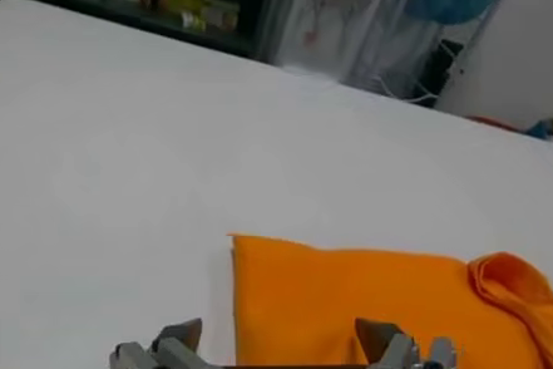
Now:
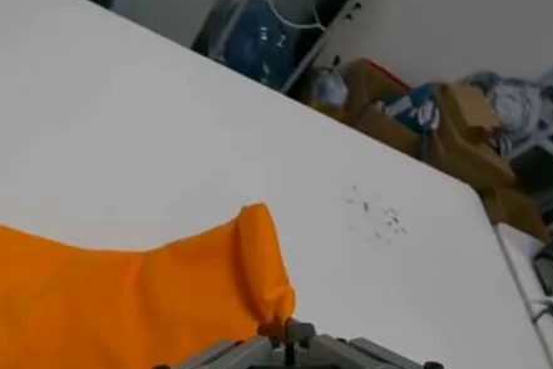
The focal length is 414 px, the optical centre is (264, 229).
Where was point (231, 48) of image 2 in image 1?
hidden
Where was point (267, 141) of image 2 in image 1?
[512, 158]
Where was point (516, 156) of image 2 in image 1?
out of view
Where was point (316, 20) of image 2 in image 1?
[426, 92]
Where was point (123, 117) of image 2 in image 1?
[426, 152]
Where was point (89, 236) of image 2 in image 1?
[463, 223]
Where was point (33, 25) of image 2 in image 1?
[346, 107]
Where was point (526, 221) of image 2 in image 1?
out of view
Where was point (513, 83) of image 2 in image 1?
out of view
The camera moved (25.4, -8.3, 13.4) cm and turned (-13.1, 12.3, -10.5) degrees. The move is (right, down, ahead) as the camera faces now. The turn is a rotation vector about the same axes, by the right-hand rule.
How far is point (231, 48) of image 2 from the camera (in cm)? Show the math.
Match in image 1: hidden, so can't triangulate
Estimated depth: about 160.9 cm
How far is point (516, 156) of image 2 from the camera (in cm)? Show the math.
Match in image 1: out of view, so can't triangulate
Estimated depth: about 230.8 cm
